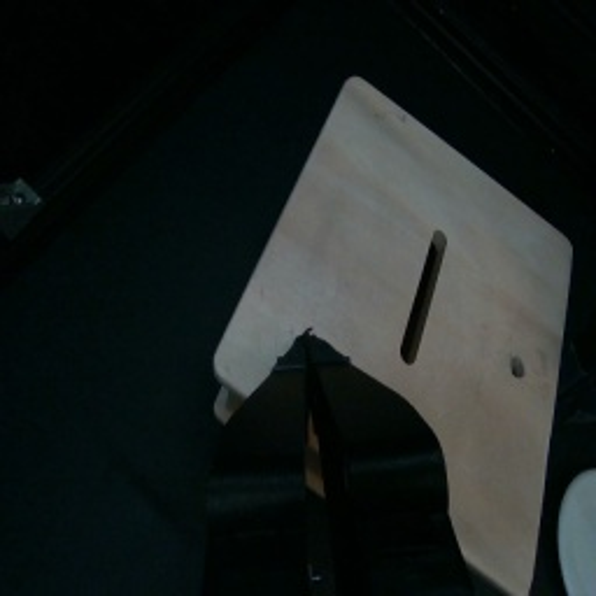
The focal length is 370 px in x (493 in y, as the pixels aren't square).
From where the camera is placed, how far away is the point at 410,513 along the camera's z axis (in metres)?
0.072

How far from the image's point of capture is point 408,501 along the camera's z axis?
7.2 cm

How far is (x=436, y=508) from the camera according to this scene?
0.073 metres

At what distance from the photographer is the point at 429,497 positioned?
0.237 ft

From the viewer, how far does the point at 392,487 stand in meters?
0.072
